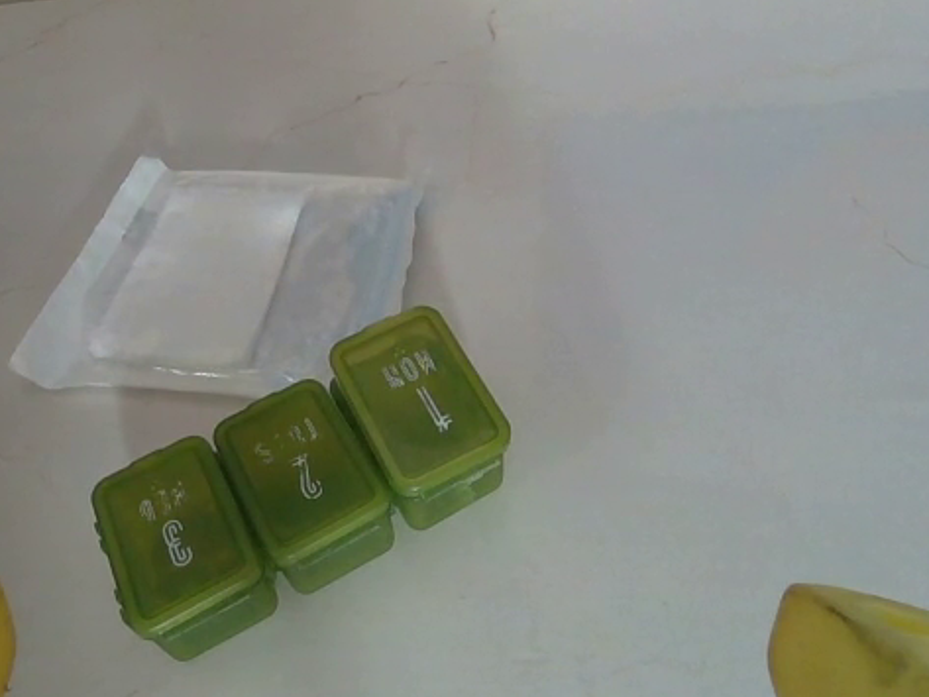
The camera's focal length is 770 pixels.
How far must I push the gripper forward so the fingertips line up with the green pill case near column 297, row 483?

~6.7 centimeters.

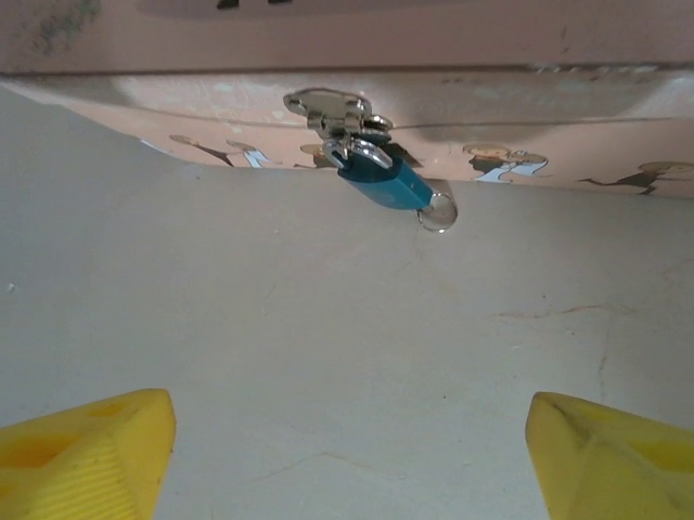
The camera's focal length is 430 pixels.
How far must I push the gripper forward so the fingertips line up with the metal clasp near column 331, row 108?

~4.7 centimeters.

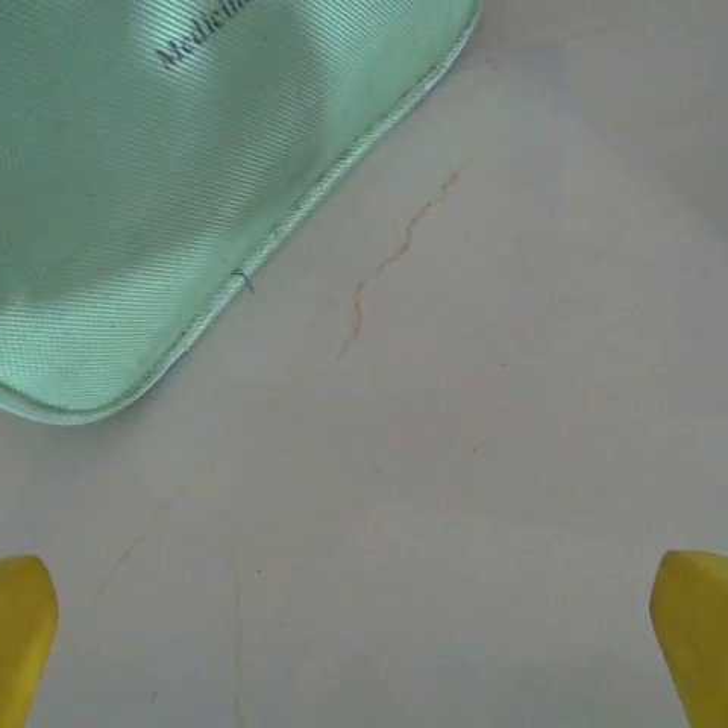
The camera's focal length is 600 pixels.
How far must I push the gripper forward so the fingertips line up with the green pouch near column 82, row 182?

~10.9 centimeters.

